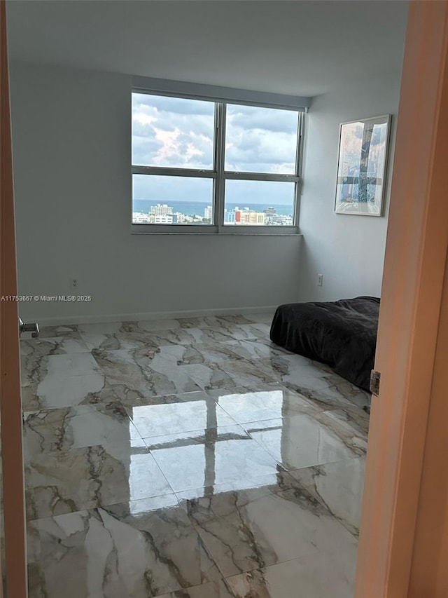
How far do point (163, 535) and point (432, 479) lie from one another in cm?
115

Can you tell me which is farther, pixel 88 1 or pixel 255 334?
pixel 255 334

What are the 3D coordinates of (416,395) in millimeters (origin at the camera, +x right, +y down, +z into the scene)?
(414, 206, 1113)

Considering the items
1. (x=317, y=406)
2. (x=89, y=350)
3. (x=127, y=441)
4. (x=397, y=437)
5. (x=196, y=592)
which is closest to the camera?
(x=397, y=437)

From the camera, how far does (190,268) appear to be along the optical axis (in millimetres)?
5395

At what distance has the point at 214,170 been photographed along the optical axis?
5.38 m

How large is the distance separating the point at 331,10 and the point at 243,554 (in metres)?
2.88

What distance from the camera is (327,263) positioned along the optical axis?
5.38 meters

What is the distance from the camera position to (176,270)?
5.34 metres

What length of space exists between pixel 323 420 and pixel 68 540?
1.62m

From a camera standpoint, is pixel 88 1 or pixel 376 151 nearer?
pixel 88 1

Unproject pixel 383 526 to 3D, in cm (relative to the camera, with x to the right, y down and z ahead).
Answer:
(37, 52, 120)

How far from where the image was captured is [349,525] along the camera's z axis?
6.75ft

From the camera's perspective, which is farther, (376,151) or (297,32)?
(376,151)

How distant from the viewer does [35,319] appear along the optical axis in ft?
16.0

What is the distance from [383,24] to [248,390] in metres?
2.47

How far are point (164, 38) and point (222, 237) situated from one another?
2219mm

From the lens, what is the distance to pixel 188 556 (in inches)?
72.9

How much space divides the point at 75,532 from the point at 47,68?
3.96 m

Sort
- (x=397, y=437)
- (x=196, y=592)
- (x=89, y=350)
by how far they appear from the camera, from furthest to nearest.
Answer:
(x=89, y=350)
(x=196, y=592)
(x=397, y=437)

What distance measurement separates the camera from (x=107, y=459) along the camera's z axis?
2500mm

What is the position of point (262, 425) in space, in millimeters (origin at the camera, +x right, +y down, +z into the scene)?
(216, 716, 2934)

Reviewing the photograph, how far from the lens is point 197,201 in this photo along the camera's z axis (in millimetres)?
5395
